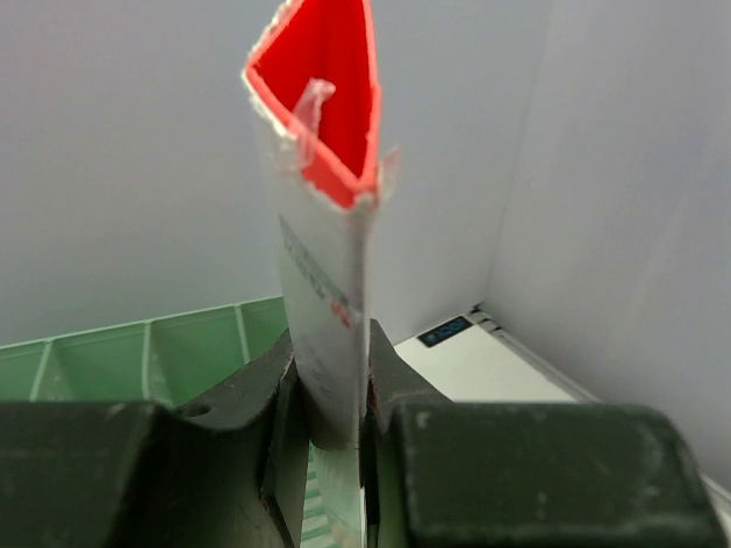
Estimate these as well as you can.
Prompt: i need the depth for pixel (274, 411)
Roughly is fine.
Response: About 74 millimetres.

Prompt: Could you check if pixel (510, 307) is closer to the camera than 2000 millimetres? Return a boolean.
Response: True

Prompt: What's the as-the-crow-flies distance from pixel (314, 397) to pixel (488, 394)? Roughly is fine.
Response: About 657 millimetres.

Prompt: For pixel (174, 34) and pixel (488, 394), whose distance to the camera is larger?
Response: Pixel (488, 394).

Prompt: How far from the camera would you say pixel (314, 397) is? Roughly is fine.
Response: About 94 millimetres.

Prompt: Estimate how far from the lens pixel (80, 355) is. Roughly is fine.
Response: About 395 millimetres.

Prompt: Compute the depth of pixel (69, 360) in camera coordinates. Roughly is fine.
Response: About 392 millimetres.

